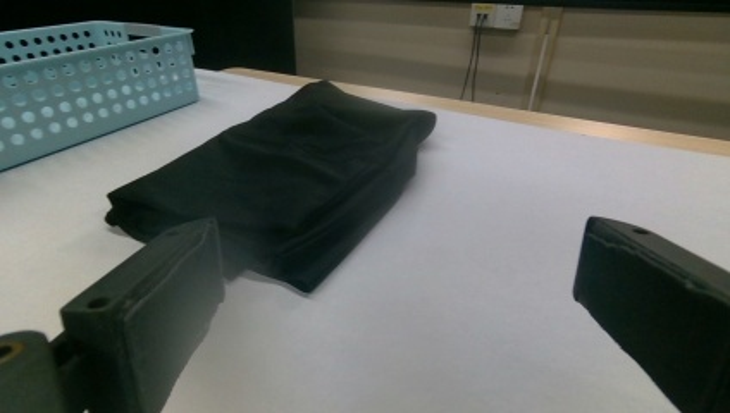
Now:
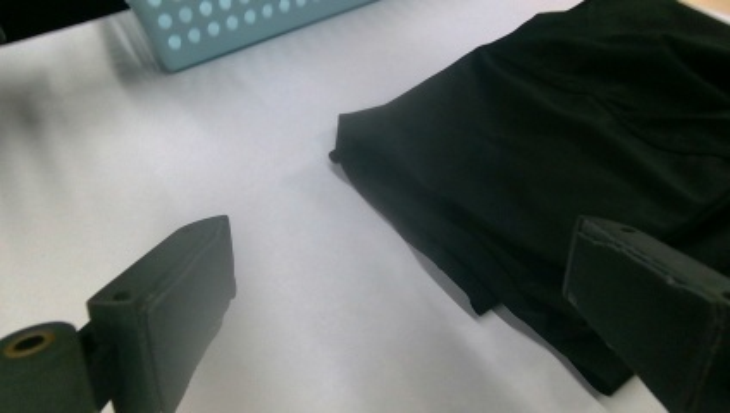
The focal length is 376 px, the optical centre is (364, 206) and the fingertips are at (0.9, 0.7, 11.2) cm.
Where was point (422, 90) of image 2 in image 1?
[179, 162]
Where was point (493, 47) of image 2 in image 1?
[231, 130]
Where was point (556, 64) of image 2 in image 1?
[271, 131]
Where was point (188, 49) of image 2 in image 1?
out of view
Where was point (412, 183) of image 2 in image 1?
[173, 216]
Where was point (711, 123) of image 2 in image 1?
[355, 144]
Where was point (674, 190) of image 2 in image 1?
[334, 177]
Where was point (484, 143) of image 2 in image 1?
[225, 182]
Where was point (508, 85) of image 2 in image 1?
[241, 148]
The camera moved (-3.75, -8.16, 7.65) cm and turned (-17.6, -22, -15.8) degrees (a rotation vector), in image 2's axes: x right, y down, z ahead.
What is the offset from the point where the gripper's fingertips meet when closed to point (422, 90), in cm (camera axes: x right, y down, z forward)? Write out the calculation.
Same point in image 1: (179, 162)
Lens distortion: small
With the camera's turn undone = (179, 162) rotated by (17.6, 22, 15.8) degrees = (360, 17)
Shift in y = 17 - 90 = -73 px
Pixels from centre = 17 - 206 = -189 px
Depth = (focal length * move down - pixels from centre * move ahead) / shift = (376 * (-8.16) - (-189) * 7.65) / (-73) = (-3068.16 - (-1445.85)) / (-73) = -1622.31 / (-73) = 22.2 cm
Right of the camera = (x - centre x) * depth / focal length = (422 - 364) * 22.2 / 376 = 3.4 cm
Down from the camera = (y - centre y) * depth / focal length = (90 - 206) * 22.2 / 376 = -6.8 cm
From the fingertips = (right, down, depth) - fingertips = (3.4, -6.8, 22.2) - (0.9, 0.7, 11.2) = (2.5, -7.5, 11.0) cm
Between the fingers? no
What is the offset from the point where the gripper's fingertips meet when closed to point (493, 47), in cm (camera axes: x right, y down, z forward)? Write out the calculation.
Same point in image 1: (231, 130)
Lens distortion: small
With the camera's turn undone = (231, 130) rotated by (17.6, 22, 15.8) degrees = (417, -12)
Shift in x = 417 - 493 = -76 px
Pixels from centre = 417 - 364 = 53 px
Depth = (focal length * move right - pixels from centre * move ahead) / shift = (376 * (-3.75) - 53 * 7.65) / (-76) = (-1410 - 405.45) / (-76) = -1815.45 / (-76) = 23.9 cm
Right of the camera = (x - centre x) * depth / focal length = (493 - 364) * 23.9 / 376 = 8.2 cm
Down from the camera = (y - centre y) * depth / focal length = (47 - 206) * 23.9 / 376 = -10.1 cm
From the fingertips = (right, down, depth) - fingertips = (8.2, -10.1, 23.9) - (0.9, 0.7, 11.2) = (7.3, -10.8, 12.7) cm
Between the fingers? no
